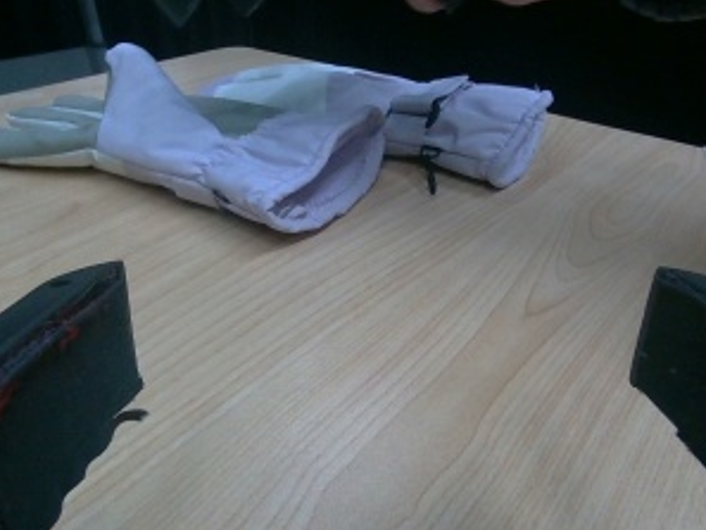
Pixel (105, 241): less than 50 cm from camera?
yes
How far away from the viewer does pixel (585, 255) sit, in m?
0.246 m
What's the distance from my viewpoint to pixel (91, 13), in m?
1.098 m
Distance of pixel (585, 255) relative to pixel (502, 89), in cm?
13.3 cm
